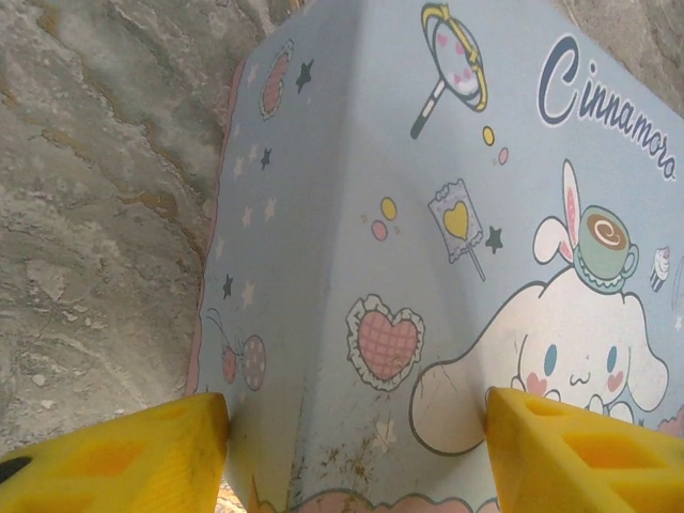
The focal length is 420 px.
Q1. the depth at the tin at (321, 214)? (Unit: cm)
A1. It's about 7.4 centimeters away.

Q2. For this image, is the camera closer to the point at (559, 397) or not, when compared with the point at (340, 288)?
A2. no

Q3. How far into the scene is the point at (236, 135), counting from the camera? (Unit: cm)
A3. Maybe 11.9 centimeters.

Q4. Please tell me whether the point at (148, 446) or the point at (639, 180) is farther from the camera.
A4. Probably the point at (639, 180).

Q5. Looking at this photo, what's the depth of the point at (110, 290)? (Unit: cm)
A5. Roughly 11.5 centimeters from the viewpoint.

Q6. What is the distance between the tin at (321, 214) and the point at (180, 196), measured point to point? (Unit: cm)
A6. Roughly 6.7 centimeters in a straight line.

